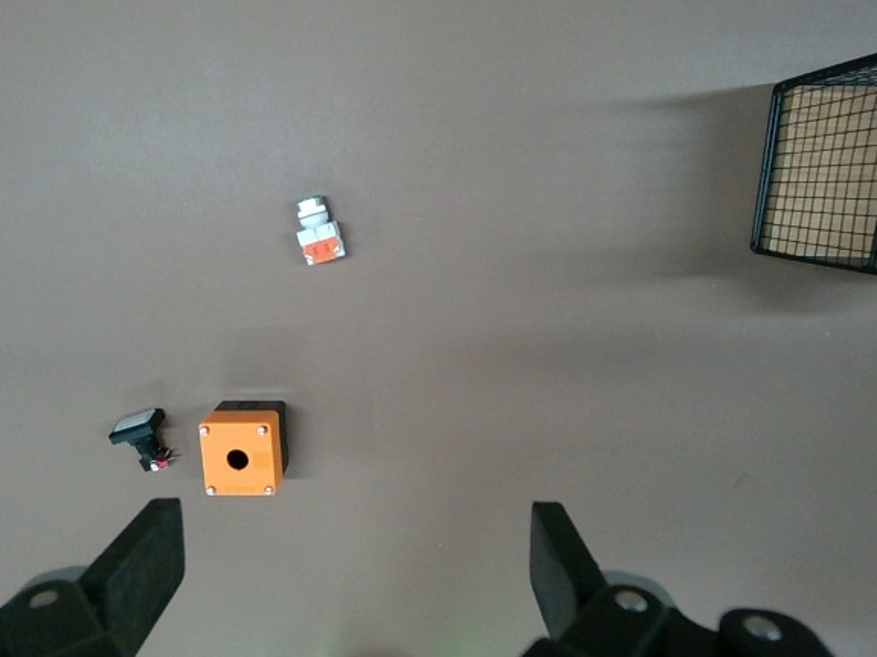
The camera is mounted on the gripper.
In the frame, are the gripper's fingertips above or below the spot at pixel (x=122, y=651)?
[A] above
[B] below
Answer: A
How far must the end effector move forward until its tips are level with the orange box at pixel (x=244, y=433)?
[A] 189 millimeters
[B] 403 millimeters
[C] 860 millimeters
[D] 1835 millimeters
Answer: B
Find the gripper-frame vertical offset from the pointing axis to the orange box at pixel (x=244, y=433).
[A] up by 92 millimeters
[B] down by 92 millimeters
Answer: B
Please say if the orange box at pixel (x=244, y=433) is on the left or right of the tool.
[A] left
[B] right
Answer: A
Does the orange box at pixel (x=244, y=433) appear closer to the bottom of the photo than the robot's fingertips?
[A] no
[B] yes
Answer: A
